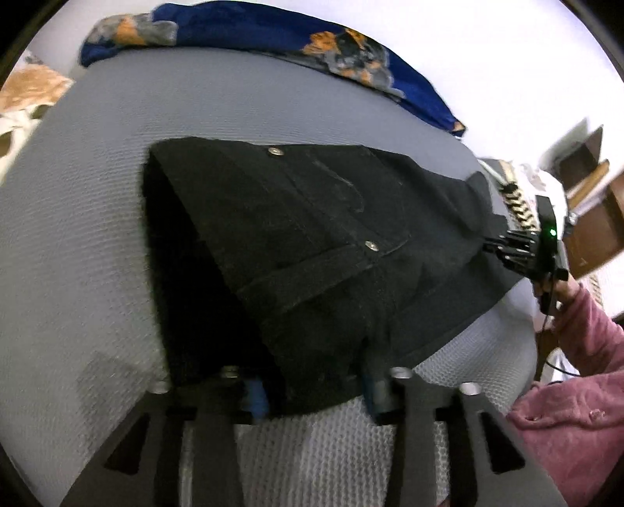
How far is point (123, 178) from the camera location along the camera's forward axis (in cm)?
13.3

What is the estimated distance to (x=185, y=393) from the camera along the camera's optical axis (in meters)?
0.07

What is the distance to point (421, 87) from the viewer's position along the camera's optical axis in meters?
0.47

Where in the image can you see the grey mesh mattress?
(78, 242)

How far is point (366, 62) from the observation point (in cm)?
38.1

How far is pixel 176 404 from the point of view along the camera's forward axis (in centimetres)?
6.1

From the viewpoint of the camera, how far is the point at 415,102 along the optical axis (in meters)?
0.49

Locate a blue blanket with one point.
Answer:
(272, 35)

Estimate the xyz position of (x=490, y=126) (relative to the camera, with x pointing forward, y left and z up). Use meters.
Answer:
(0.662, -0.731, 0.564)

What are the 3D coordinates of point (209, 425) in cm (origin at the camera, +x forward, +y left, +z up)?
(5.2, 3.0, -4.6)

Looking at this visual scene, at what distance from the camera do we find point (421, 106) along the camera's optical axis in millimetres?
505

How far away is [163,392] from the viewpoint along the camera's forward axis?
0.06m
